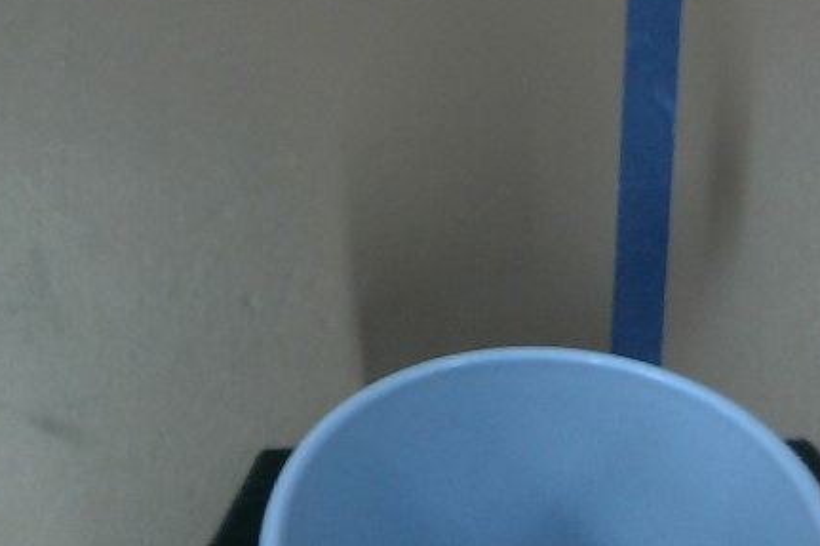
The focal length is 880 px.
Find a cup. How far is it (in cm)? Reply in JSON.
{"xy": [508, 478], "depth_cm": 14.9}
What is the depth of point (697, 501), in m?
0.140
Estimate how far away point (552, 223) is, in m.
0.163
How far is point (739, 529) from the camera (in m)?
0.135
